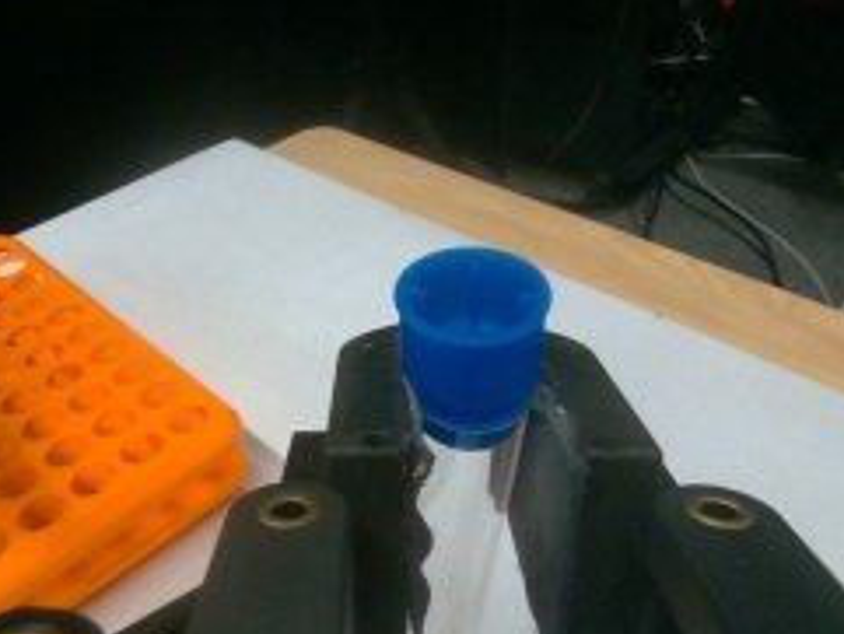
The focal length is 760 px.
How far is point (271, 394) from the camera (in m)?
0.40
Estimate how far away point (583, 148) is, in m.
1.62
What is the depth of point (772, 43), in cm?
181.2
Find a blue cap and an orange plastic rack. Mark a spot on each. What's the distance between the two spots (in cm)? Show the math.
Blue cap: at (471, 292), depth ≈ 7.6 cm
Orange plastic rack: at (92, 439), depth ≈ 31.5 cm
Difference in the image plane ≈ 13.6 cm
Depth difference = 31.5 - 7.6 = 23.9 cm
Total distance = √(difference in the image plane² + depth difference²) = √(13.6² + 23.9²) = 27.5 cm
